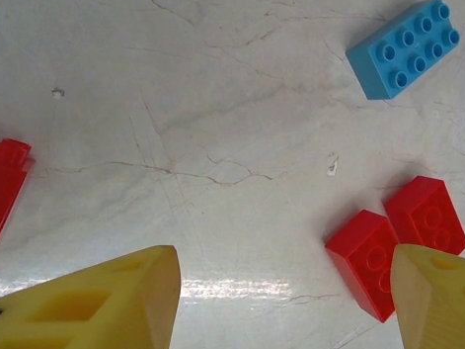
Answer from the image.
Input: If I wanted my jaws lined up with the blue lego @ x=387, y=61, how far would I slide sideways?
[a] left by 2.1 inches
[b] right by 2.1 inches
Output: [b]
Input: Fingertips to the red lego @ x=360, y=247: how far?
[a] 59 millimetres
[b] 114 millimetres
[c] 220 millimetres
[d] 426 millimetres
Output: [b]
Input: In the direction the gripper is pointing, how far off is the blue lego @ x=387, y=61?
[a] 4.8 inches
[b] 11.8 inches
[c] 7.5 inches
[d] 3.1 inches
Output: [a]
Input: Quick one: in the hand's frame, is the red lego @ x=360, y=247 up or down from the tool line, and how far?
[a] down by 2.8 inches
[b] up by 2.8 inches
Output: [a]
